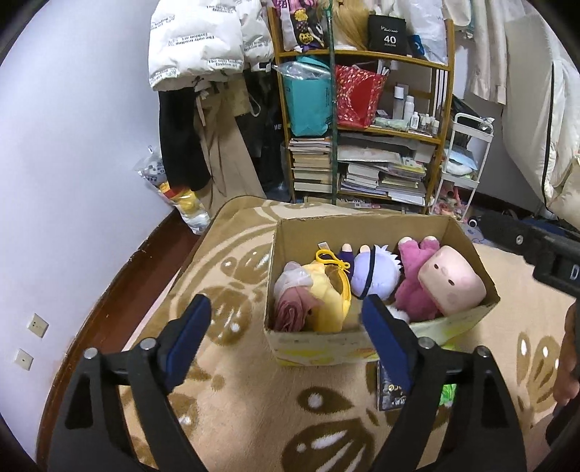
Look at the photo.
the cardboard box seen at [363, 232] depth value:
10.9 inches
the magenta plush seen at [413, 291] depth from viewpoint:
9.5 inches
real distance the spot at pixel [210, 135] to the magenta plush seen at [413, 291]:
35.4 inches
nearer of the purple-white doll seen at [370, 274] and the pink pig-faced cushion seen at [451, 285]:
The pink pig-faced cushion
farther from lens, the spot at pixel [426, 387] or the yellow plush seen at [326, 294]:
The yellow plush seen at [326, 294]
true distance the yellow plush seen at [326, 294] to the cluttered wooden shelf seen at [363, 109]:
31.7 inches
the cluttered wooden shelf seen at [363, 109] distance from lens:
29.3 inches
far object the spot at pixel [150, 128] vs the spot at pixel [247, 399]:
The spot at pixel [150, 128]
